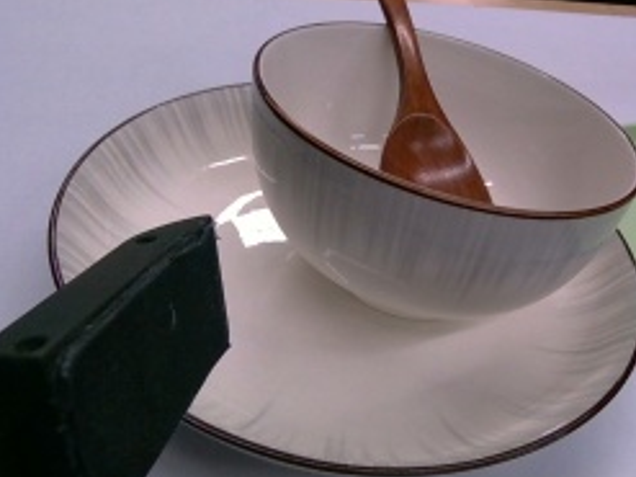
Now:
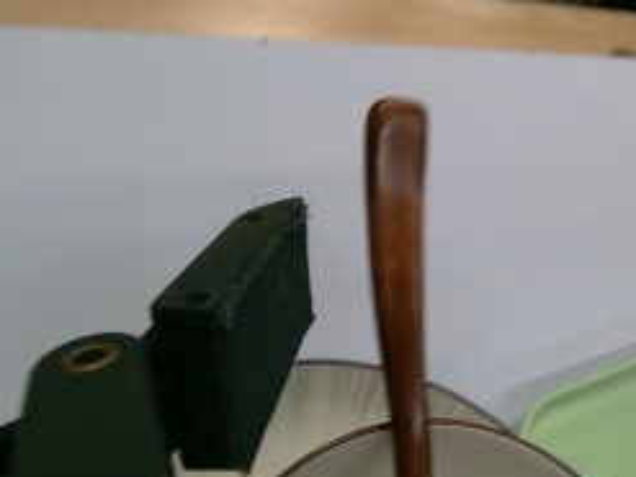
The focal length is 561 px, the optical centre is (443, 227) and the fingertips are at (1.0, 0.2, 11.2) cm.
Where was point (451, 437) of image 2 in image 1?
[436, 43]
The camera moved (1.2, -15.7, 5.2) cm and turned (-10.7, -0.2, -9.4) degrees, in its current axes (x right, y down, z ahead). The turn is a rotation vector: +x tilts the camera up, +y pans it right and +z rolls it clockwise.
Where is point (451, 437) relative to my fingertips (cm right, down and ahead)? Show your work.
Same point in image 1: (436, 43)
Lens distortion: small
Corrected for the turn = (436, 43) rotated by (10.7, 0.2, 9.4) degrees = (479, -80)
Disparity in y = -80 - 437 = -517 px
Pixels from centre = -80 - 227 = -307 px
Depth = (focal length * move down - pixels from centre * move ahead) / disparity = (561 * (-15.7) - (-307) * 5.2) / (-517) = (-8807.7 - (-1596.4)) / (-517) = -7211.3 / (-517) = 13.9 cm
Right of the camera = (x - centre x) * depth / focal length = (451 - 443) * 13.9 / 561 = 0.2 cm
Down from the camera = (y - centre y) * depth / focal length = (437 - 227) * 13.9 / 561 = 5.2 cm
From the fingertips = (right, down, depth) - fingertips = (0.2, 5.2, 13.9) - (1.0, 0.2, 11.2) = (-0.8, 5.0, 2.7) cm
Between the fingers? no
